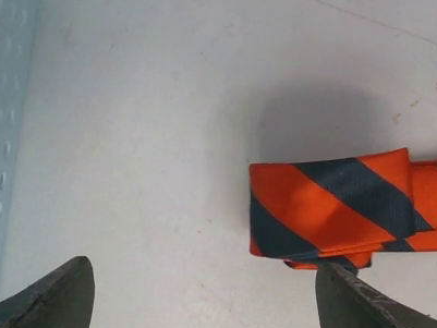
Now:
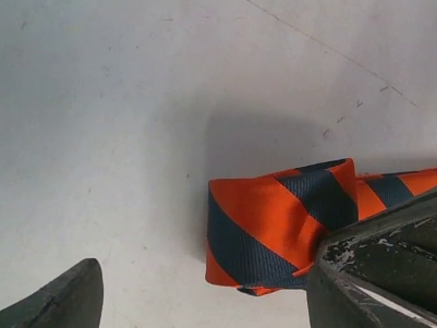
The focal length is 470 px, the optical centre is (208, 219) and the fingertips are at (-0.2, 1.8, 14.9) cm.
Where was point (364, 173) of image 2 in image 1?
out of view
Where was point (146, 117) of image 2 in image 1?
[209, 111]
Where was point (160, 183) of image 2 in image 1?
[220, 166]
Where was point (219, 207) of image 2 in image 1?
[253, 190]
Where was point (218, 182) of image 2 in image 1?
[255, 166]
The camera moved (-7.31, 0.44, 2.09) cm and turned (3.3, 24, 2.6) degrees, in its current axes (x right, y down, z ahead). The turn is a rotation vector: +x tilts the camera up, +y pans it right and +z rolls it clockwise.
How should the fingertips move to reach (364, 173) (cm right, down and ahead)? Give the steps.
Same point in image 1: out of view, so can't triangulate
Estimated depth ≈ 25.7 cm
Right of the camera = (x − centre x) × depth / focal length = (364 − 208) × 25.7 / 470 = 8.5 cm
Down from the camera = (y − centre y) × depth / focal length = (173 − 219) × 25.7 / 470 = -2.5 cm
Offset = (right, down, depth) − fingertips = (8.5, -2.5, 25.7) − (-0.2, 1.8, 14.9) = (8.7, -4.3, 10.8) cm
If I closed now, would that point be between the fingertips? no
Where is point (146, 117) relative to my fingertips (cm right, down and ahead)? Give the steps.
Same point in image 1: (209, 111)
Lens distortion: small
Corrected for the turn = (209, 111) rotated by (-3.3, -24, -2.6) degrees = (-4, 136)
Parallax in x = -4 − 146 = -150 px
Pixels from centre = -4 − 208 = -212 px
Depth = (focal length × move right − pixels from centre × move ahead) / parallax = (470 × (-7.31) − (-212) × 2.09) / (-150) = (-3435.7 − (-443.08)) / (-150) = -2992.62 / (-150) = 20.0 cm
Right of the camera = (x − centre x) × depth / focal length = (146 − 208) × 20.0 / 470 = -2.6 cm
Down from the camera = (y − centre y) × depth / focal length = (117 − 219) × 20.0 / 470 = -4.3 cm
Offset = (right, down, depth) − fingertips = (-2.6, -4.3, 20.0) − (-0.2, 1.8, 14.9) = (-2.4, -6.1, 5.1) cm
If I closed now, would that point be between the fingertips? no
